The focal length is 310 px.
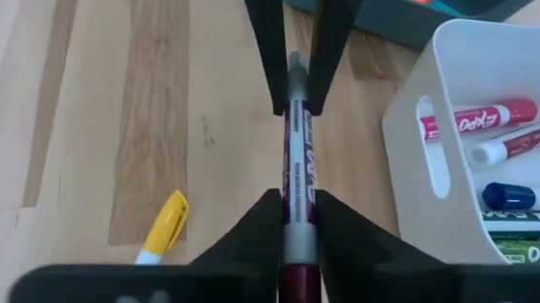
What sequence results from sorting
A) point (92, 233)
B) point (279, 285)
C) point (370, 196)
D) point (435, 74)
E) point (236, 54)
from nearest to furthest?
point (279, 285)
point (435, 74)
point (92, 233)
point (370, 196)
point (236, 54)

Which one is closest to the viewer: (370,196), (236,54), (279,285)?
(279,285)

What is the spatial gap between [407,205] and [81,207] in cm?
20.1

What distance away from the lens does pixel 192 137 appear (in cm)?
21.6

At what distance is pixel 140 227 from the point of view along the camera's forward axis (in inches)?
7.45

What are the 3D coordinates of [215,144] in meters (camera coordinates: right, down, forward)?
(-0.038, -0.005, 0.215)

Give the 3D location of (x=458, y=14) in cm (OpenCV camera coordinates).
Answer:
(13.3, -9.6, 21.7)

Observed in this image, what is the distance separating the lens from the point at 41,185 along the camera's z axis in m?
0.192

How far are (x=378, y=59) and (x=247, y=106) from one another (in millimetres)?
121

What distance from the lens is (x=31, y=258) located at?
17.6 cm

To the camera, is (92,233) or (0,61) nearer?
(92,233)

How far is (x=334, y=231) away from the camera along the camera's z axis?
0.257 feet

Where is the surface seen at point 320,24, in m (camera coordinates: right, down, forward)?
(0.017, -0.043, 0.105)

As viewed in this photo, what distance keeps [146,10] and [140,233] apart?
180mm

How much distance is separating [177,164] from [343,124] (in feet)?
0.401

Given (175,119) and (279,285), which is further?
(175,119)

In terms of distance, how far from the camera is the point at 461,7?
0.928ft

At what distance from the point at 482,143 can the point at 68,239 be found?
277mm

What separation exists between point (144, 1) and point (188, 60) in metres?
0.071

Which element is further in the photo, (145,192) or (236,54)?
(236,54)

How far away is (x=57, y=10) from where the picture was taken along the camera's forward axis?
24.3 centimetres

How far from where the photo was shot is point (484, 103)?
0.795ft

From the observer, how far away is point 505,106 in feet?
0.767
